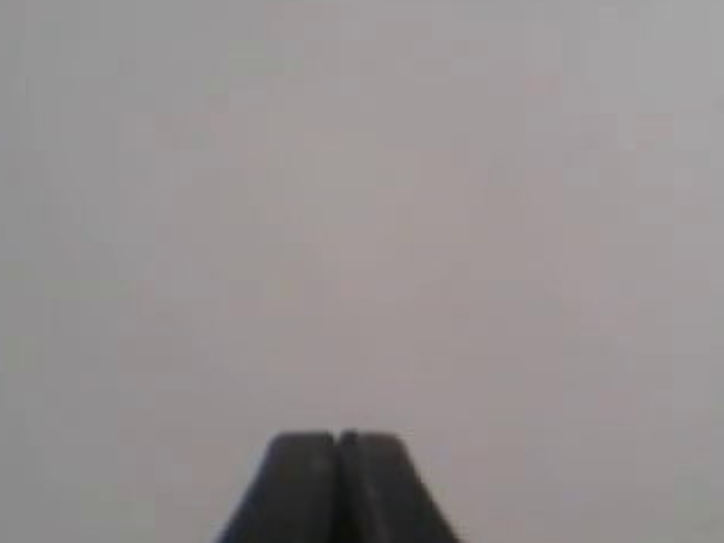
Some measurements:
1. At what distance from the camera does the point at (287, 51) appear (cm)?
~64.8 cm.
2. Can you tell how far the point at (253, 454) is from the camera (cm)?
~68.1 cm.
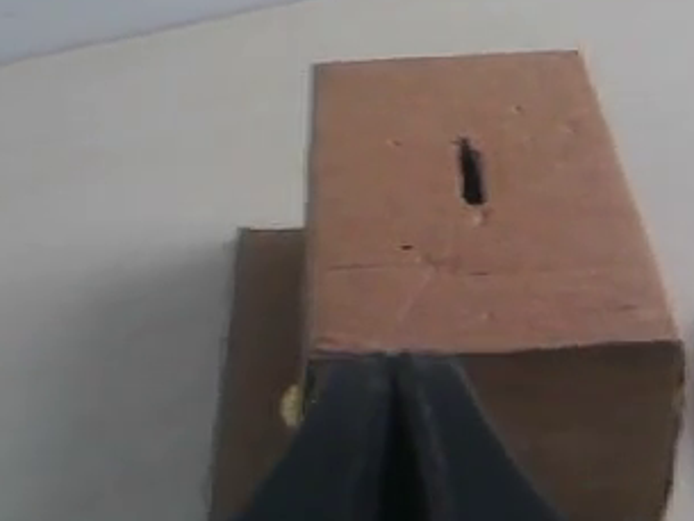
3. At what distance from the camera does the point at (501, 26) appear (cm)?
~75.8 cm.
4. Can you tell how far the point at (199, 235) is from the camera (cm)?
~62.5 cm.
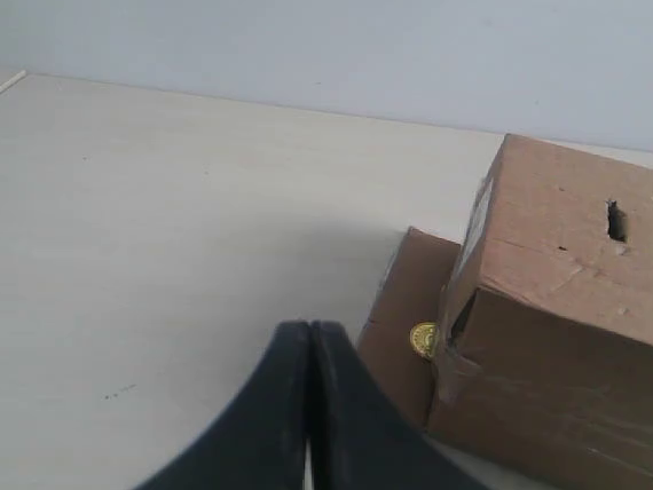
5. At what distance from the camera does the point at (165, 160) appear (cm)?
~54.2 cm.
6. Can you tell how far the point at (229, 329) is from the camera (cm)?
~37.8 cm.
